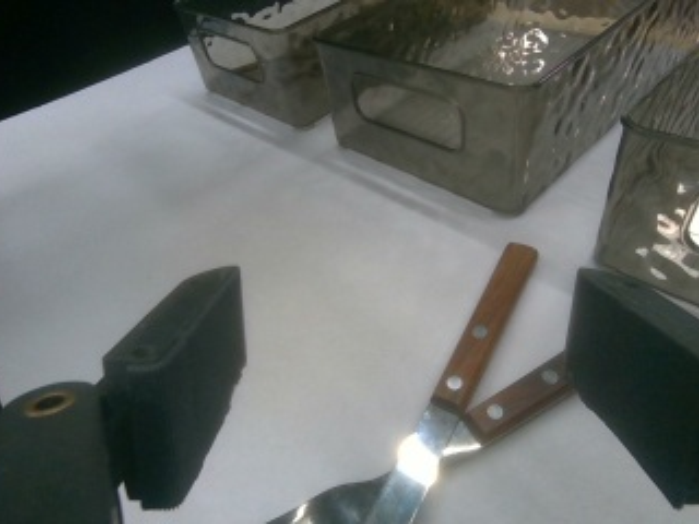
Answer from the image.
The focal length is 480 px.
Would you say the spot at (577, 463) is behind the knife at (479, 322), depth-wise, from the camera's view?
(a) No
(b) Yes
(a) No
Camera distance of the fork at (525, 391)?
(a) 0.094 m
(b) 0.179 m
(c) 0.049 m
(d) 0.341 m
(b) 0.179 m
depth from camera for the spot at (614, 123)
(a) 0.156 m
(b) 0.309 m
(b) 0.309 m
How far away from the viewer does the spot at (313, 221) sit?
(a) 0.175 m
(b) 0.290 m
(b) 0.290 m
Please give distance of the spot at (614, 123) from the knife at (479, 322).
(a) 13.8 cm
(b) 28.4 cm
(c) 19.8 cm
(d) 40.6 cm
(c) 19.8 cm
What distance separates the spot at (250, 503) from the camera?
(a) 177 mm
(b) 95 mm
(a) 177 mm
